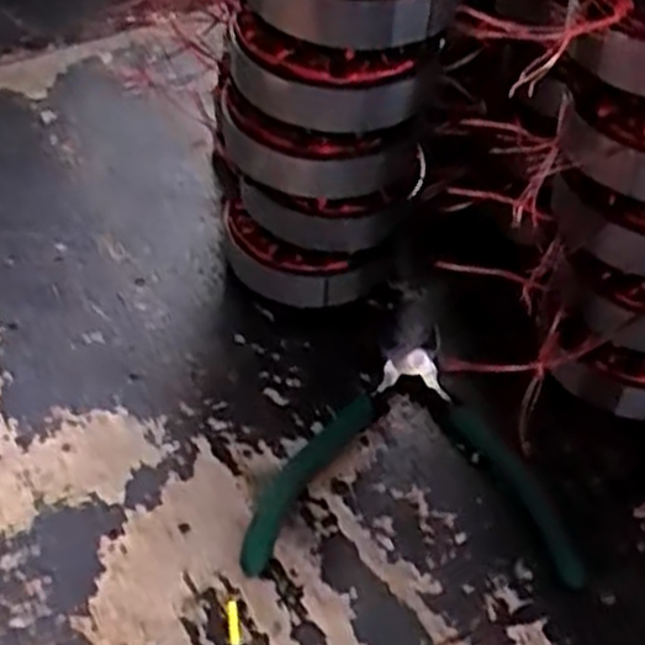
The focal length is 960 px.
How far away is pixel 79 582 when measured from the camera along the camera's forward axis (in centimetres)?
37.8

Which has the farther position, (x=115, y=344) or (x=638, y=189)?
(x=115, y=344)

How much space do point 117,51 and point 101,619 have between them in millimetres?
405

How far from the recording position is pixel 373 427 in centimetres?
43.5

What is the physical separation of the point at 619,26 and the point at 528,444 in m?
0.18

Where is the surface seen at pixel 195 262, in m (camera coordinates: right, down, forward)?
(-0.067, -0.032, 0.517)

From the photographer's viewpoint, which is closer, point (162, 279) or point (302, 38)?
point (302, 38)

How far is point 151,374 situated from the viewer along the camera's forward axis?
45.8cm

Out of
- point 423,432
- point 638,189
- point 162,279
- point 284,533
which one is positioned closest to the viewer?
point 638,189

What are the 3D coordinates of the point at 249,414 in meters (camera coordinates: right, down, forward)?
(-0.032, 0.041, 0.439)

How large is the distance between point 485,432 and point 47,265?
0.24 m

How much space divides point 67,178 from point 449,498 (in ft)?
0.94

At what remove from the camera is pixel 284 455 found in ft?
1.39

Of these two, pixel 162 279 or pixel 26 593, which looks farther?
pixel 162 279

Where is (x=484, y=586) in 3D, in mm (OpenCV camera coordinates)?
(64, 105, 382)

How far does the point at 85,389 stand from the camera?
0.45m

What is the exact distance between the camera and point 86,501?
404 millimetres

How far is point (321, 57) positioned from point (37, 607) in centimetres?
23.3

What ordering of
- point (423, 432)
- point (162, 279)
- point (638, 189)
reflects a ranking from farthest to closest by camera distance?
point (162, 279)
point (423, 432)
point (638, 189)

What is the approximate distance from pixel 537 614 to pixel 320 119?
21.4 centimetres

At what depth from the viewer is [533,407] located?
431 millimetres

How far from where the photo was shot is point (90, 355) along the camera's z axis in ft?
1.53

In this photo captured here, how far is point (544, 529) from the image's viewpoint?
1.281 ft
